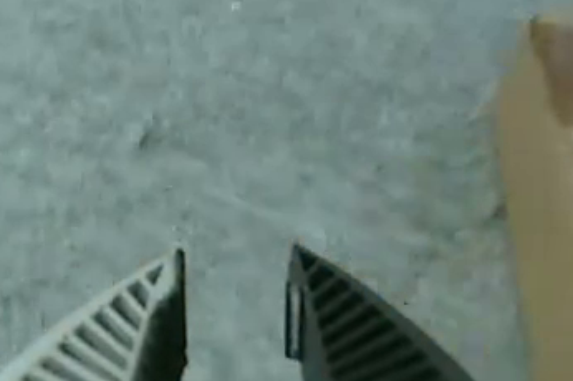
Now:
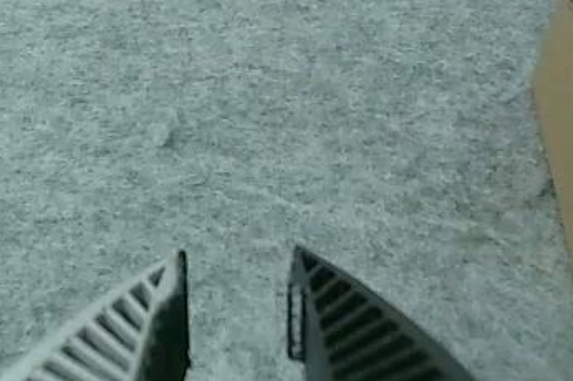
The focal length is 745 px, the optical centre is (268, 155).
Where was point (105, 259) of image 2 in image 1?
[74, 253]
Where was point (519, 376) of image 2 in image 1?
out of view
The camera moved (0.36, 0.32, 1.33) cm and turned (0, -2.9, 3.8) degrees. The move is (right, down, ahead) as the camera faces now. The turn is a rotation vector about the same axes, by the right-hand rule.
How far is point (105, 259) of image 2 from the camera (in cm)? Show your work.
In image 1: (74, 253)
Lens distortion: small
With the camera's turn undone = (74, 253) rotated by (0, 2.9, -3.8) degrees = (121, 263)
Disparity in x = 121 − 105 = 16 px
Pixels from centre = 121 − 268 = -147 px
Depth = (focal length × move right − pixels from centre × move ahead) / disparity = (745 × 0.36 − (-147) × 1.33) / 16 = (268.2 − (-195.51)) / 16 = 463.71 / 16 = 29.0 cm
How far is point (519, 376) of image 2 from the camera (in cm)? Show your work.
In image 1: out of view, so can't triangulate
Estimated depth ≈ 25.5 cm
